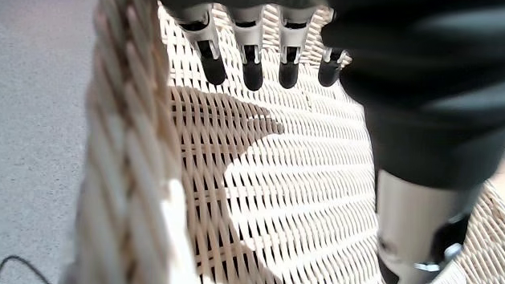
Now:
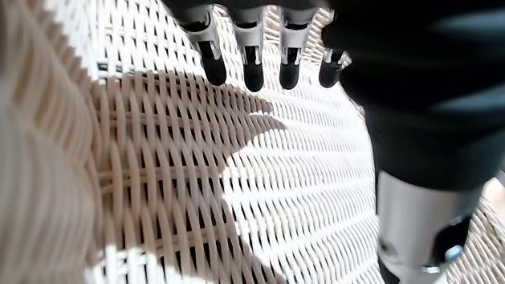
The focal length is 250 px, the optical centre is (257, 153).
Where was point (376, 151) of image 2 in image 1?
on the gripper
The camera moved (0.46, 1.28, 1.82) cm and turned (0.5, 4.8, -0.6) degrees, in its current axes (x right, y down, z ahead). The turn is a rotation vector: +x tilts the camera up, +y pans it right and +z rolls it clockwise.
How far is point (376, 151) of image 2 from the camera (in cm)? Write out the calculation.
In image 1: it moves with the camera, so can't triangulate
Estimated depth ≈ 6.5 cm
